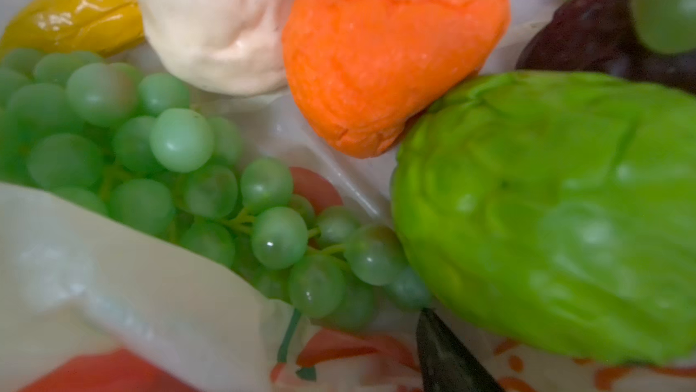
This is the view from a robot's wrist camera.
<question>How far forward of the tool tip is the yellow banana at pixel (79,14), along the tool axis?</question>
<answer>3.1 inches.</answer>
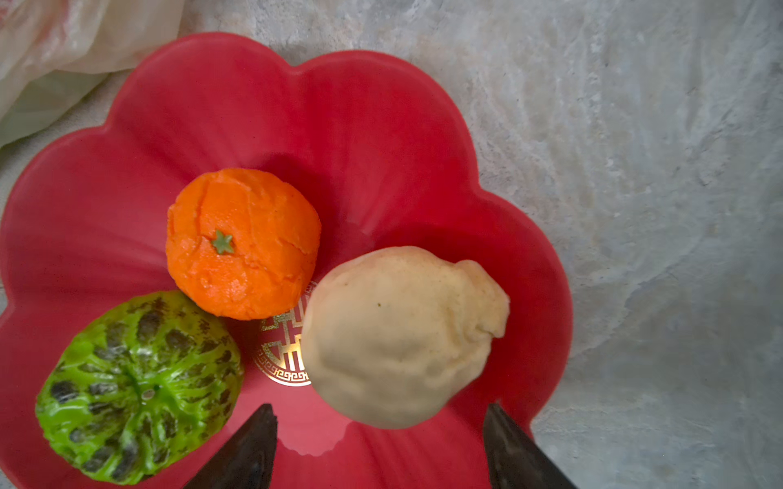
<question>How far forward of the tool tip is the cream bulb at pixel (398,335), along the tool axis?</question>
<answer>0.6 inches.</answer>
